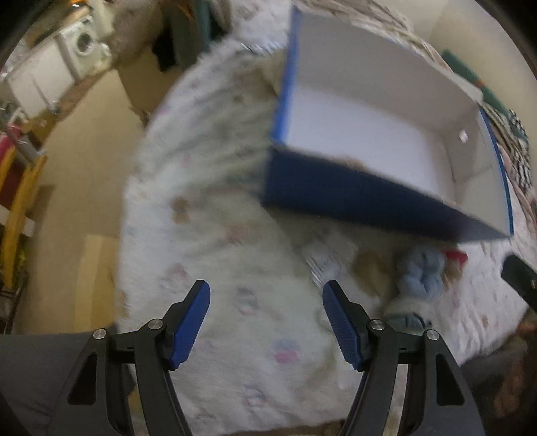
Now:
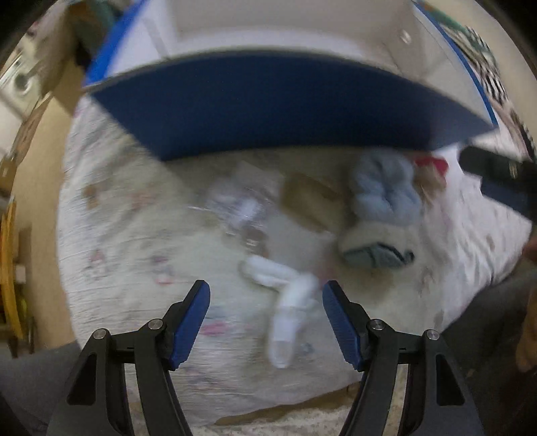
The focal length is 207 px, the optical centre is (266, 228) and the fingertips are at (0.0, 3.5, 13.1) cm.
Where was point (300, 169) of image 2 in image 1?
[371, 248]
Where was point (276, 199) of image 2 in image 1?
[349, 265]
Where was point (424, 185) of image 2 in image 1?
[447, 273]
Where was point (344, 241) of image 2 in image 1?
[389, 307]
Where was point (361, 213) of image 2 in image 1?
[404, 289]
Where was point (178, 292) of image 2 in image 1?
[258, 324]
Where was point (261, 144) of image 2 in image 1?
[347, 218]
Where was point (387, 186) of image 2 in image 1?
[425, 272]
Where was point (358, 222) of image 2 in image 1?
[401, 295]
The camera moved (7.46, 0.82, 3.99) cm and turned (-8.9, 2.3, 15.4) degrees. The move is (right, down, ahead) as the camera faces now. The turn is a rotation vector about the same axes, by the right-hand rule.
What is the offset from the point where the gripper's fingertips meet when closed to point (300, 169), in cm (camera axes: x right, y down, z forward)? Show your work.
Same point in image 1: (371, 248)
Lens distortion: too large to triangulate
Estimated depth ≈ 17.3 cm
Right of the camera ≈ 2.9 cm
Down from the camera ≈ -5.1 cm
From the fingertips = (right, down, depth) - fingertips = (2.9, -5.1, 17.3) - (0.0, 3.5, 13.1) = (2.9, -8.6, 4.2) cm
Between the fingers? no
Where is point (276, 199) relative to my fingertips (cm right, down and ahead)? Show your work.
Same point in image 1: (349, 265)
Lens distortion: too large to triangulate
Estimated depth ≈ 16.6 cm
Right of the camera = (x - centre x) · depth / focal length = (276 - 266) · 16.6 / 207 = 0.8 cm
Down from the camera = (y - centre y) · depth / focal length = (199 - 228) · 16.6 / 207 = -2.3 cm
From the fingertips = (right, down, depth) - fingertips = (0.8, -2.3, 16.6) - (0.0, 3.5, 13.1) = (0.8, -5.8, 3.5) cm
Between the fingers? no
